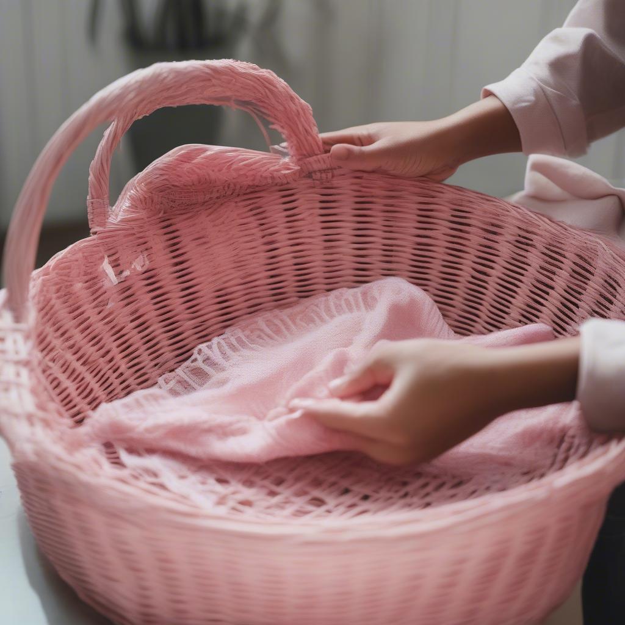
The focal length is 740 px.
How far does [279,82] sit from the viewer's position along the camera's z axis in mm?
729

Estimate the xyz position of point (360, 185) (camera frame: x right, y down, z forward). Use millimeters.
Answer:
(54, -142, 834)

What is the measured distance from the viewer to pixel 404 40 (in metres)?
1.67

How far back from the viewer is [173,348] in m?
0.80

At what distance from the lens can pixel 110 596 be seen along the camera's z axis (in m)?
0.50

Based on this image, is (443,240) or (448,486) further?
(443,240)

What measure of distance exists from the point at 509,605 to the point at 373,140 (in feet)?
1.64

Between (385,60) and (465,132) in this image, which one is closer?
(465,132)

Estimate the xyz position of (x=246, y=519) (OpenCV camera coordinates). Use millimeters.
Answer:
(-38, 120, 431)

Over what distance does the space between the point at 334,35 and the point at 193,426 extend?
52.8 inches

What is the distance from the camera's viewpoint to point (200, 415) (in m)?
0.59

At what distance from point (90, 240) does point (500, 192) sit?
3.86 feet

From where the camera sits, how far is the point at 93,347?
72cm

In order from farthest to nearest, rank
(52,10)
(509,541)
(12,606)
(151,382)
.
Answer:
(52,10) > (151,382) > (12,606) > (509,541)

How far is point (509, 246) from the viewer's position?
2.64 ft

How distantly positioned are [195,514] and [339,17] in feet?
4.92

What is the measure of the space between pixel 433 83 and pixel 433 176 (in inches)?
35.8

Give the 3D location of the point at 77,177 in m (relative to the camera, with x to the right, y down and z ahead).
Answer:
(-0.48, -0.27, 1.51)

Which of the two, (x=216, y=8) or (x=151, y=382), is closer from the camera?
(x=151, y=382)

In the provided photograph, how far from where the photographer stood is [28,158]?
146cm

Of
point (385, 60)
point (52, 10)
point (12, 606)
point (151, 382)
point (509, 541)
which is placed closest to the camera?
point (509, 541)

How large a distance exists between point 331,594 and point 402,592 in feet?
0.14

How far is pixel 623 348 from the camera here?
1.61 ft
